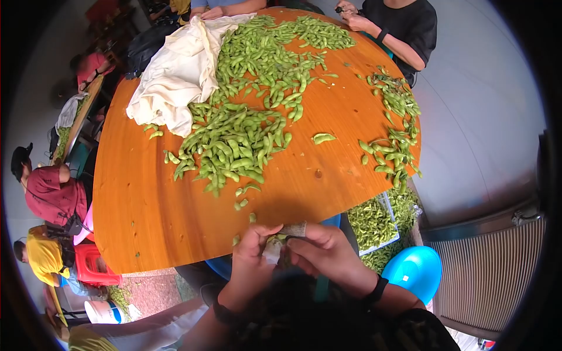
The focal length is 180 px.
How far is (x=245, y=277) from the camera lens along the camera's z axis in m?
0.224

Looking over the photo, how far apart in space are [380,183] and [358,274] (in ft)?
0.617

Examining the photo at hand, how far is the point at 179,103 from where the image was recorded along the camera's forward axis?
379 mm

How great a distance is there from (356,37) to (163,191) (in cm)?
83.4

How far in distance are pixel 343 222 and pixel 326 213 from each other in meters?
0.275

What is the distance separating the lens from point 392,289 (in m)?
0.218

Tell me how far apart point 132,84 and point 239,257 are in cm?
87.4

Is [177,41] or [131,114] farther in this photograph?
[131,114]

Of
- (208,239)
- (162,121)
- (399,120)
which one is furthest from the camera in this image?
(162,121)

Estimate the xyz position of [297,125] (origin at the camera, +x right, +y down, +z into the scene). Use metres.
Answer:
(0.041, -0.105, 0.371)

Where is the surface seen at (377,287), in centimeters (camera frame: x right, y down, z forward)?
(15.9, 17.9, 21.2)

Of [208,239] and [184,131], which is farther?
[184,131]

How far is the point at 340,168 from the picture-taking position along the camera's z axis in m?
0.334

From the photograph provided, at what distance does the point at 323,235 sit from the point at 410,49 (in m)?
0.736

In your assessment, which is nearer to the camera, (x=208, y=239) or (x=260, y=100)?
(x=208, y=239)

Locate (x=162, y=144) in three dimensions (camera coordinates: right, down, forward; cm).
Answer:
(-30.0, -7.9, 39.6)

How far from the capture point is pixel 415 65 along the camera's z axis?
0.459 metres

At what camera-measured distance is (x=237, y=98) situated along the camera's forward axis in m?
0.416

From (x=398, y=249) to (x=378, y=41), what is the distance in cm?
121.4

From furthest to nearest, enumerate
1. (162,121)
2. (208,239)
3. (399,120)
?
(162,121) → (399,120) → (208,239)

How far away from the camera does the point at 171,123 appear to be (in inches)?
15.14

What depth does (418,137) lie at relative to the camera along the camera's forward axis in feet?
1.132

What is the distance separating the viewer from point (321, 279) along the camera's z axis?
253 mm
